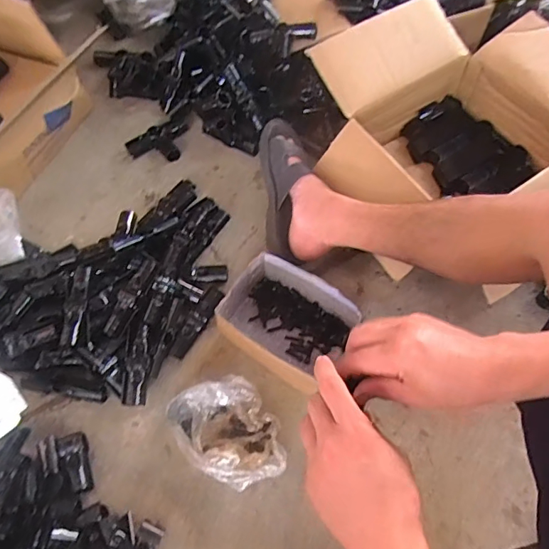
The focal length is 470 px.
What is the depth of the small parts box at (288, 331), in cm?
73.7
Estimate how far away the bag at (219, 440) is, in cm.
68.2
